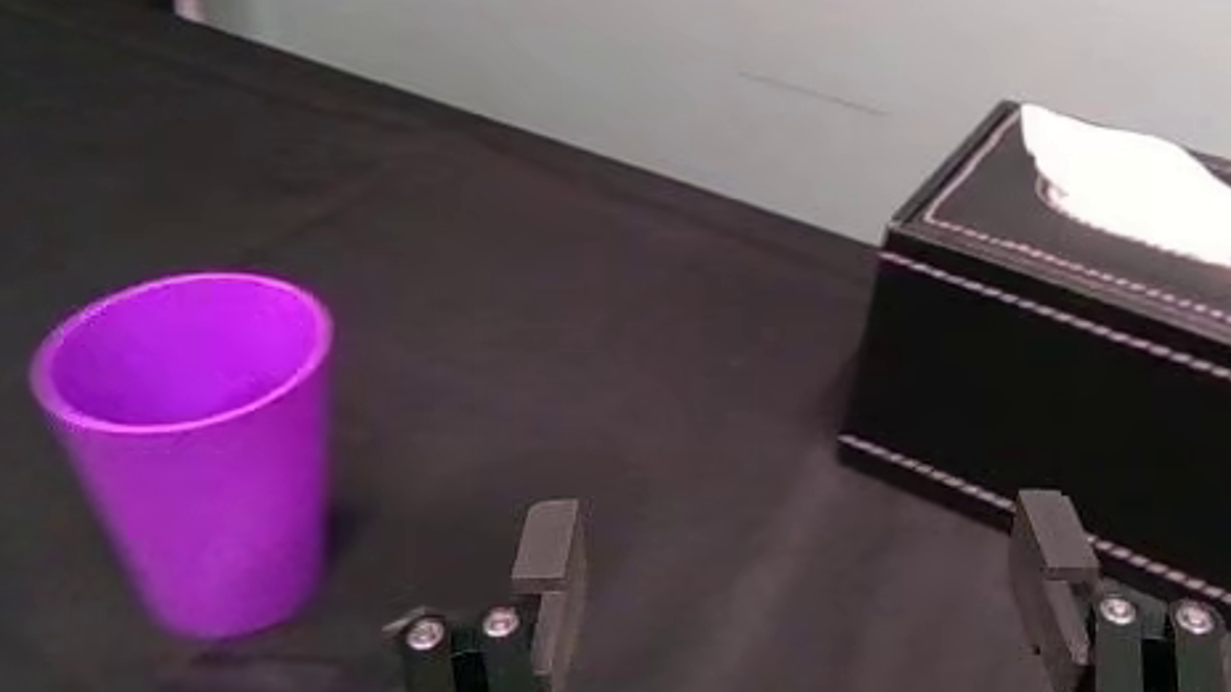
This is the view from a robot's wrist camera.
What's the physical length of the purple cup at (181,388)? -> Around 3.7 inches long.
